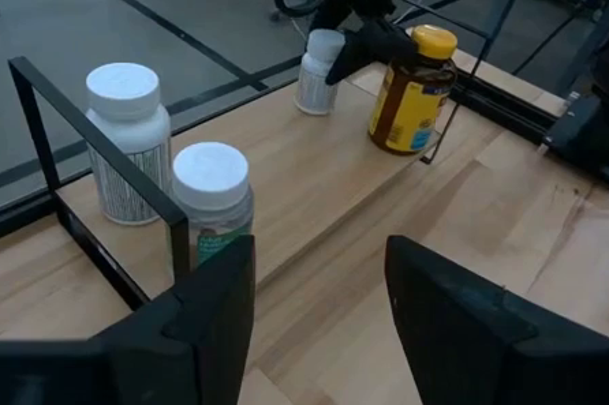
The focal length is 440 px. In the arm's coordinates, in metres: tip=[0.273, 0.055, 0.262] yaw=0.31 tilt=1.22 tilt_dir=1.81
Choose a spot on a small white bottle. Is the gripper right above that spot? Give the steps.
Small white bottle: at (320, 68)
Going straight down, the gripper lands: below the image
Gap right in the image ≈ 0.058 m
Gap up in the image ≈ 0.403 m
Image right, in the arm's axes = (cos(yaw), sin(yaw)) = (cos(0.31), sin(0.31)) = (0.952, 0.305)
Image up, in the arm's axes = (-sin(yaw), cos(yaw)) = (-0.305, 0.952)
Move = gap right × image right + gap up × image up = 0.058 × (0.952, 0.305) + 0.403 × (-0.305, 0.952) = (-0.068, 0.401) m
New position = tip + move = (0.273, 0.055) + (-0.068, 0.401) = (0.205, 0.456) m
Distance to move = √((-0.068)² + 0.401²) = 0.407 m
Lined up (within 0.02 m)? 0.407 ≥ 0.02, so no
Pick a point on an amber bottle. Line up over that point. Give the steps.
Amber bottle: at (408, 94)
Going straight down, the gripper lands: below the image
Gap right in the image ≈ 0.144 m
Gap up in the image ≈ 0.339 m
Image right, in the arm's axes = (cos(yaw), sin(yaw)) = (cos(0.31), sin(0.31)) = (0.952, 0.305)
Image up, in the arm's axes = (-sin(yaw), cos(yaw)) = (-0.305, 0.952)
Move = gap right × image right + gap up × image up = 0.144 × (0.952, 0.305) + 0.339 × (-0.305, 0.952) = (0.034, 0.367) m
New position = tip + move = (0.273, 0.055) + (0.034, 0.367) = (0.307, 0.422) m
Distance to move = √(0.034² + 0.367²) = 0.369 m
Already lined up (within 0.02 m)? 0.369 ≥ 0.02, so no
